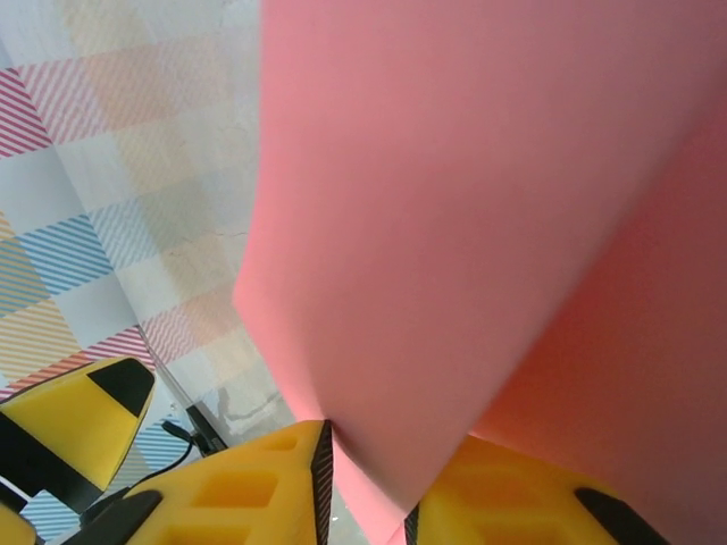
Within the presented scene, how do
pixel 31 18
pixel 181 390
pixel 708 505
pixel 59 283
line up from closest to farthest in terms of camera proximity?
pixel 708 505 → pixel 31 18 → pixel 181 390 → pixel 59 283

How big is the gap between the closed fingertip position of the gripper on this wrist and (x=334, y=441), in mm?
12

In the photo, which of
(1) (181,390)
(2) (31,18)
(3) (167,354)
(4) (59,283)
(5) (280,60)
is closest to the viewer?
(5) (280,60)

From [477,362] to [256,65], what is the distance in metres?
0.079

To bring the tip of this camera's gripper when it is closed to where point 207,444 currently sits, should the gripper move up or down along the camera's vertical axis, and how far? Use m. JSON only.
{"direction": "down", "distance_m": 0.149}

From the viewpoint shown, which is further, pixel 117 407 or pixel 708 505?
pixel 117 407

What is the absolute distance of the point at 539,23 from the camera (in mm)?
49

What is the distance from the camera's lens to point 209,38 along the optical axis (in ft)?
0.358

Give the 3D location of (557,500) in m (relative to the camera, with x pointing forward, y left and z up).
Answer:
(0.060, -0.027, -0.031)

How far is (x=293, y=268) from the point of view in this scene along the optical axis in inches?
3.90

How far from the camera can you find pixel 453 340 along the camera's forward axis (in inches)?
2.63

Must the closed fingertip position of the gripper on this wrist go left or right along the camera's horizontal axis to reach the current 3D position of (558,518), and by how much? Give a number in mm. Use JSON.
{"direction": "right", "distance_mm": 24}

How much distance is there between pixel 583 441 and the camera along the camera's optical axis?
69 millimetres

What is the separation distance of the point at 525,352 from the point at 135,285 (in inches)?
17.84

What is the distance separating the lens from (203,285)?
22.3 cm

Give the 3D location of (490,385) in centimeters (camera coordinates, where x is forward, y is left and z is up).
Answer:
(6.4, -1.9, -1.6)

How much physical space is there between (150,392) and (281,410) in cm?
5.9

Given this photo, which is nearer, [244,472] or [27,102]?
[244,472]

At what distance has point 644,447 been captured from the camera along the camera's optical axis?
61mm

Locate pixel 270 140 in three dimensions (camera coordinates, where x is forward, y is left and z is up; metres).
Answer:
(0.097, 0.019, 0.029)

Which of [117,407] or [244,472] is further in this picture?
[117,407]

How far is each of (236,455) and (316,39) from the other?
0.233ft

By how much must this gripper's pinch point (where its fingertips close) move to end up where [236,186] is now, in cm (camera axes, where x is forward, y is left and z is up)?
(4.4, 3.9, 6.2)

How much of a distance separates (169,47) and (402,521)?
139 mm

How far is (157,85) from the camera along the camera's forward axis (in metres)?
0.152

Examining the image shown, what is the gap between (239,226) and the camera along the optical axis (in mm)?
150

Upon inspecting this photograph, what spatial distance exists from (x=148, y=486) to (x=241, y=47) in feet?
0.294
